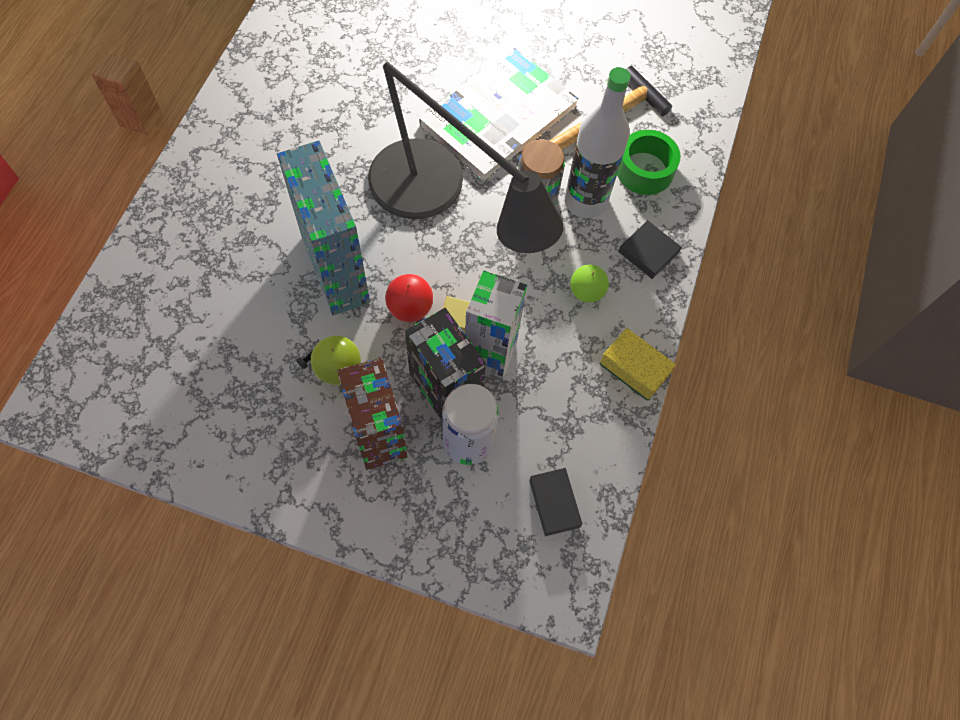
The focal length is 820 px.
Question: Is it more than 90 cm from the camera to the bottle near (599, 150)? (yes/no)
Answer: yes

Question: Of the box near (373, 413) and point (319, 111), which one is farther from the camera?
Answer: point (319, 111)

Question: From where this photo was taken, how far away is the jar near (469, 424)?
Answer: approximately 110 cm

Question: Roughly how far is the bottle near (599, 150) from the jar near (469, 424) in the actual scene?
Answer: approximately 47 cm

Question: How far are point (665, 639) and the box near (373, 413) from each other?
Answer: approximately 113 cm

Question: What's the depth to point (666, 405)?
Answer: approximately 211 cm

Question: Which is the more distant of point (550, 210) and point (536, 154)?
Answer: point (536, 154)

